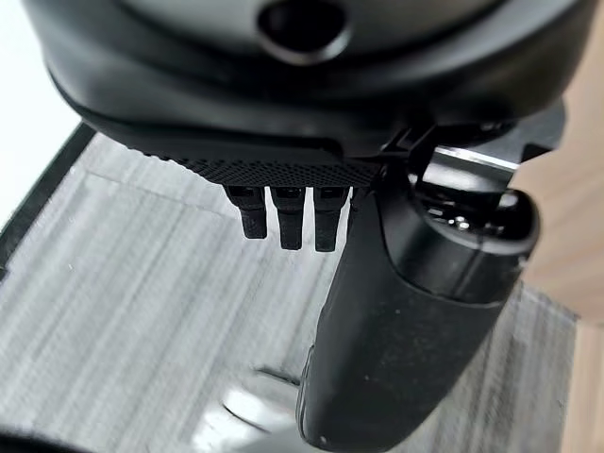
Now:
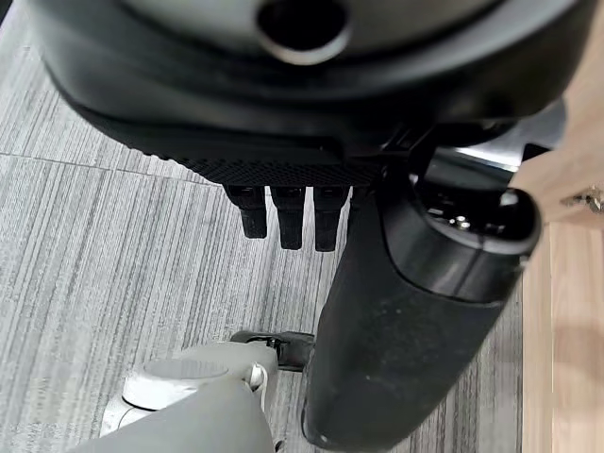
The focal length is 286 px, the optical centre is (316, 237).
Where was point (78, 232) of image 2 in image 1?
[154, 251]
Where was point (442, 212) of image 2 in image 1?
on the gripper
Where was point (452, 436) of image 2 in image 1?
out of view
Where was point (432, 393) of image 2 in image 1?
on the gripper
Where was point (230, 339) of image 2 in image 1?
[255, 375]
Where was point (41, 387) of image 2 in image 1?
[91, 380]
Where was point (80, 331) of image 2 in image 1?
[134, 337]
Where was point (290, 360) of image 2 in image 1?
hidden
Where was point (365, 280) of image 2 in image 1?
on the gripper
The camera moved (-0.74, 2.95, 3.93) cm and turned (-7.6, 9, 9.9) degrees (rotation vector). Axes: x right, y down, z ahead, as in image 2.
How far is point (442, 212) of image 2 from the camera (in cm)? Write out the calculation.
Match in image 1: it moves with the camera, so can't triangulate
Depth by eye ≈ 5.7 cm
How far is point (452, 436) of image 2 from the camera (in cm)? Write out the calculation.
Match in image 1: out of view, so can't triangulate
Depth by eye ≈ 48.1 cm
